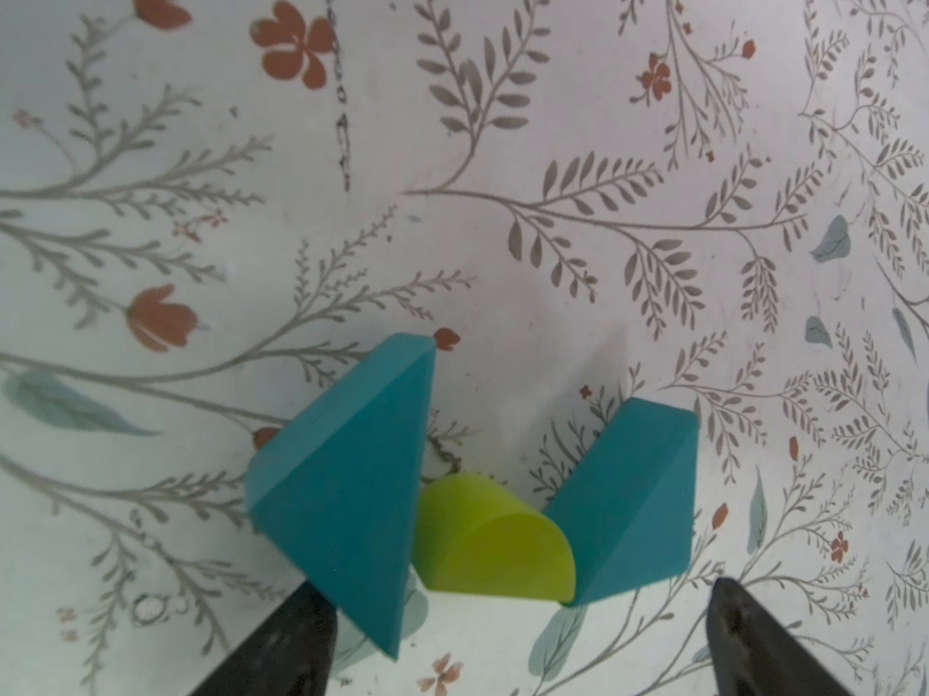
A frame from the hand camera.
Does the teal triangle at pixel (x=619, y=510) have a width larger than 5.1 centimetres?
No
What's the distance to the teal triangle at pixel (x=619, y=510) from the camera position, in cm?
~12.0 centimetres
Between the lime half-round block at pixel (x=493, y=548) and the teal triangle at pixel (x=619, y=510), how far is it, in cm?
~3.9 centimetres
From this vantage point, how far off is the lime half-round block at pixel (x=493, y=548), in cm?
~9.7 centimetres
